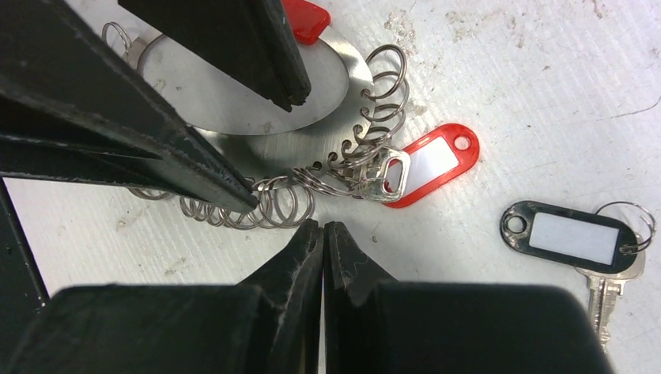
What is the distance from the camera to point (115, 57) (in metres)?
0.061

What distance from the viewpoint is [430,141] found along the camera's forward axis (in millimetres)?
148

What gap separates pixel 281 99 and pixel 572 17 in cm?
12.4

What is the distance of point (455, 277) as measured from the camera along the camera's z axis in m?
0.147

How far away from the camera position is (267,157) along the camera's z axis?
0.162m

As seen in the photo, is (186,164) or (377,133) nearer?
(186,164)

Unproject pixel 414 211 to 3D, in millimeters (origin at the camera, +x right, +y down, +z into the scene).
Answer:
(37, 11, 150)

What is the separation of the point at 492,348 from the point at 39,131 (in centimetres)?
9.2

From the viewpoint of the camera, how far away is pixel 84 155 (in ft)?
0.297

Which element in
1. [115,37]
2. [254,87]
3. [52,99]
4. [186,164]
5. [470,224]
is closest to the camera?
[52,99]

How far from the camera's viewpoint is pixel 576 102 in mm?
139

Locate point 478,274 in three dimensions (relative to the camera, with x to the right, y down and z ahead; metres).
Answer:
(0.063, 0.037, 0.145)

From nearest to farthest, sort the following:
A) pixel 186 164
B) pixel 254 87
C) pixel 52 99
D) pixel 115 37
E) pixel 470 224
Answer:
pixel 52 99
pixel 186 164
pixel 254 87
pixel 470 224
pixel 115 37

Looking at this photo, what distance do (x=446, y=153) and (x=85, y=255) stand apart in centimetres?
19.0

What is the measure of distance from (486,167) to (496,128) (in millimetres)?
17

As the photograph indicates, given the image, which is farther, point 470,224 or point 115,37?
point 115,37

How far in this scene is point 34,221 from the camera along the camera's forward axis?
0.613 feet

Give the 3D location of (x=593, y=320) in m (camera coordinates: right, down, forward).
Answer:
(0.105, 0.053, 0.136)

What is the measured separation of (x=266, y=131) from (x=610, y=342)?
170mm

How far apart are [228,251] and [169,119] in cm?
10.5

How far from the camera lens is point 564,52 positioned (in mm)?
140

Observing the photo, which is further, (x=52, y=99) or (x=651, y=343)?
(x=651, y=343)

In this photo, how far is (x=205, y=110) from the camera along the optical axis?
16.9 cm
